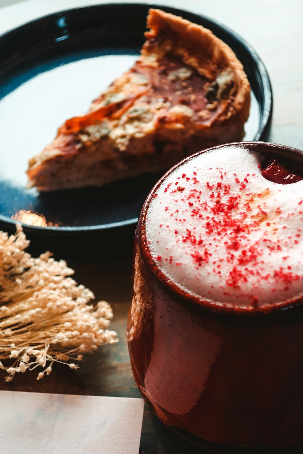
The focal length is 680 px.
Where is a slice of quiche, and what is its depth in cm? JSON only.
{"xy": [152, 111], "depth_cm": 33.1}
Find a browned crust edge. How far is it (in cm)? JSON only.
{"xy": [213, 49], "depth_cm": 33.4}
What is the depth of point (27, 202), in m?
0.307
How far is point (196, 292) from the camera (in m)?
0.188
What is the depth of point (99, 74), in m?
0.354
